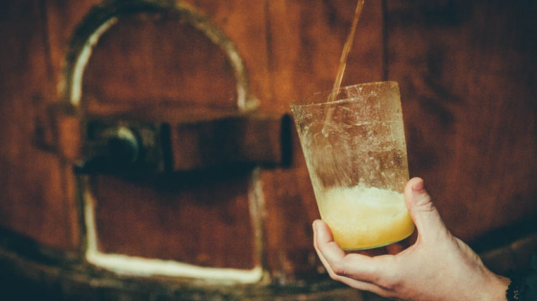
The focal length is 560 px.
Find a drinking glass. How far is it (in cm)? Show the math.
Pixel: (358, 162)
Edges: (344, 86), (373, 247)
Span in pixels = sqrt((373 - 344)**2 + (247 - 86)**2) = 164 px
True span ~ 12.0 cm
Depth = focal length * true span / span in pixels = 560 * 12.0 / 164 = 41.0 cm
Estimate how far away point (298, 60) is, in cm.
49.8
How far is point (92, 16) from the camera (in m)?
0.550
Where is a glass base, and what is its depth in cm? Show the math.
Pixel: (377, 245)
Edges: (344, 250), (415, 230)
Span in pixels = sqrt((415 - 344)**2 + (250 - 230)**2) = 74 px
True span ~ 5.6 cm
Depth = focal length * true span / span in pixels = 560 * 5.6 / 74 = 42.4 cm
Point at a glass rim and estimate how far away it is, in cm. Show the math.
Pixel: (328, 92)
Edges: (289, 105), (396, 81)
Span in pixels = sqrt((396 - 289)**2 + (105 - 81)**2) = 110 px
True span ~ 8.4 cm
Depth = focal length * true span / span in pixels = 560 * 8.4 / 110 = 42.8 cm
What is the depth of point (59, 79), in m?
0.580
